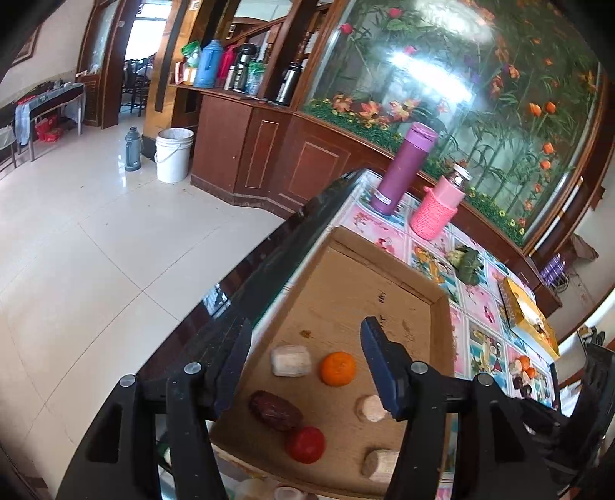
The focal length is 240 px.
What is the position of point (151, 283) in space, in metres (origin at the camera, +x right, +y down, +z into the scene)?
(-0.746, 0.119, 0.962)

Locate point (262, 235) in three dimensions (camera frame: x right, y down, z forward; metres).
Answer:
(-0.276, -0.146, 1.466)

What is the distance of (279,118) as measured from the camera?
123.4cm

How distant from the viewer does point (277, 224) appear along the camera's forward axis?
1.592m

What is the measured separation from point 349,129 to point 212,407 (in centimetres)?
144.5

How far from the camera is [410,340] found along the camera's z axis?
0.271 metres

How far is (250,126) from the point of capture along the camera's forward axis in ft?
3.995

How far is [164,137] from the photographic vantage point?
4.625ft

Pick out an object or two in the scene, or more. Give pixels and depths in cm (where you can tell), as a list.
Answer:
- yellow box (527, 315)
- orange mandarin (338, 368): 19.1 cm
- dark red date (275, 410): 15.0 cm
- purple flask (404, 173): 44.7 cm
- shallow cardboard tray (388, 269): 33.6 cm
- pink knitted sleeve (438, 210): 44.8 cm

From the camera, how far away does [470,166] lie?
1096 millimetres

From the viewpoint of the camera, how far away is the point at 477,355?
295 mm

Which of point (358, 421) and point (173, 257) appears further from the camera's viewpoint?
point (173, 257)

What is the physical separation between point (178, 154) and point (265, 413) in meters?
1.772

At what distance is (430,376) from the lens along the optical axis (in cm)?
6.8

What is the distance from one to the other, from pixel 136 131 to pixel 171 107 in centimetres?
34.6

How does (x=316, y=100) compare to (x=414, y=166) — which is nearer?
(x=414, y=166)

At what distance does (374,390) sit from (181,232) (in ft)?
4.419

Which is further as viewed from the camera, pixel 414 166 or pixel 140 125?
pixel 140 125
